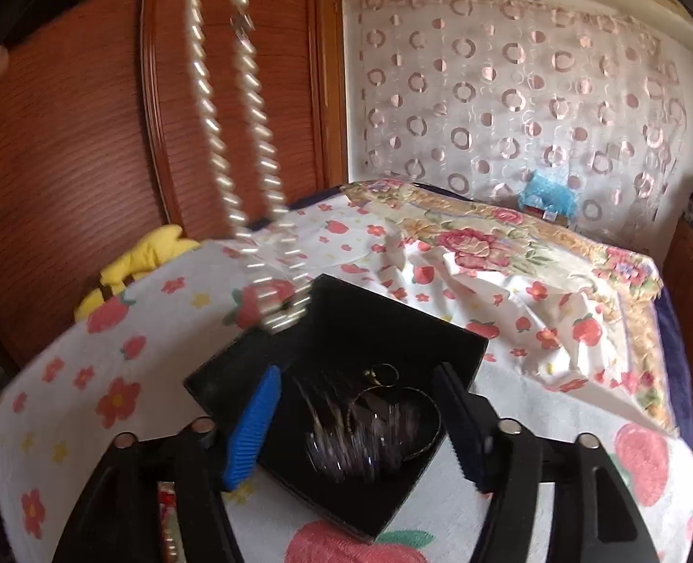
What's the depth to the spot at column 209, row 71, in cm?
Maybe 65.7 cm.
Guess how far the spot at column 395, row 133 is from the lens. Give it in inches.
Around 74.2 in.
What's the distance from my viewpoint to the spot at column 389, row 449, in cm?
Around 14.3 cm.
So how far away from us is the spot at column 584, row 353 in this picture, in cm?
Its depth is about 40.7 cm.
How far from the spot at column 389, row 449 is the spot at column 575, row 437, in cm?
~14.0 cm
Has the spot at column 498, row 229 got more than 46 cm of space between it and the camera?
yes
